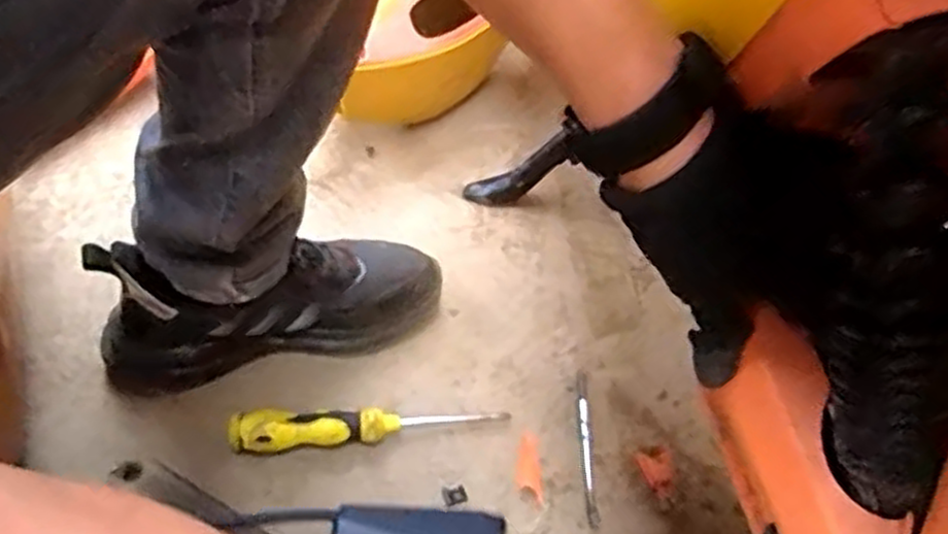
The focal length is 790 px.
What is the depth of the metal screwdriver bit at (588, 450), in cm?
59.7
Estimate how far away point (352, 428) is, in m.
0.572
